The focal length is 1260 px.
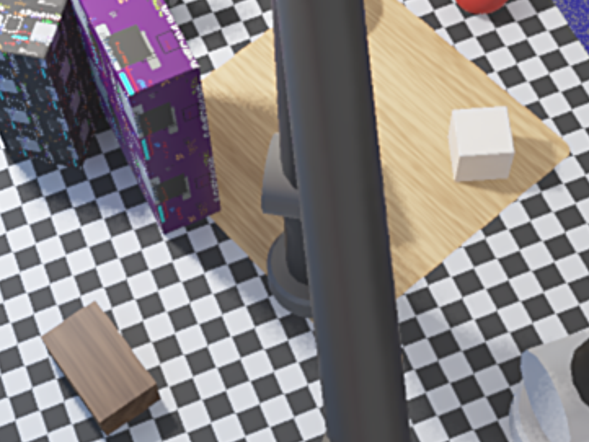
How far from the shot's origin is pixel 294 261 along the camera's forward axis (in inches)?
42.61

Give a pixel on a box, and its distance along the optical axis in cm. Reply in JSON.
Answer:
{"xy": [144, 77], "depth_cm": 96.8}

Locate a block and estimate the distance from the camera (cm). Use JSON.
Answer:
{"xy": [480, 144], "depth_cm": 115.7}

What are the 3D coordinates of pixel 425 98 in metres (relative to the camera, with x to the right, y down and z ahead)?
(0.127, -0.120, 1.240)

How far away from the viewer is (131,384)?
1067mm

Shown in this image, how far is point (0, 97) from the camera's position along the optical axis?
1119 millimetres

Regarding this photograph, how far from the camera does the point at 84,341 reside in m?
1.085

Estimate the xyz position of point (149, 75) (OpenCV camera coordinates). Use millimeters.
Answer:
(-113, -113, 969)

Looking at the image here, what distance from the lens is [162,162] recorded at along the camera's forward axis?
1065 mm

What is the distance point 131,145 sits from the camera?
1.108 meters

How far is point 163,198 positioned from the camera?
1117mm

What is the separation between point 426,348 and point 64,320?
1.052 feet

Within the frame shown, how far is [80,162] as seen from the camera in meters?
1.202
